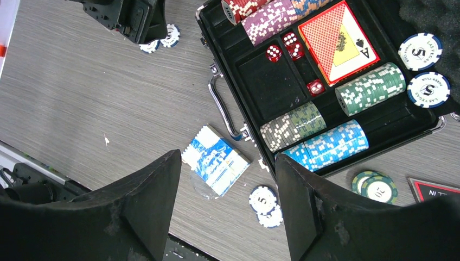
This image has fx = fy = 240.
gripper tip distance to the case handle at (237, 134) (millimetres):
208
